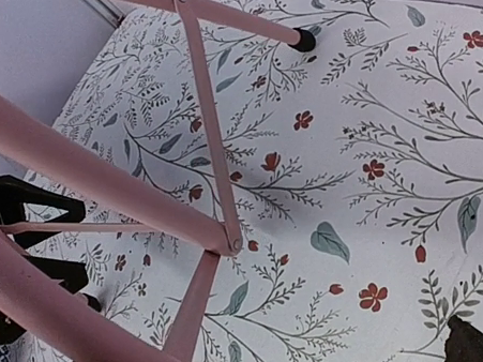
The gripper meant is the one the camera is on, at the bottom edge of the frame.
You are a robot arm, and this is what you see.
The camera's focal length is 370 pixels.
To bring the tool in line with the pink tripod music stand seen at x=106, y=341, nudge it left.
From the viewpoint of this photo, the pink tripod music stand is 65mm away.
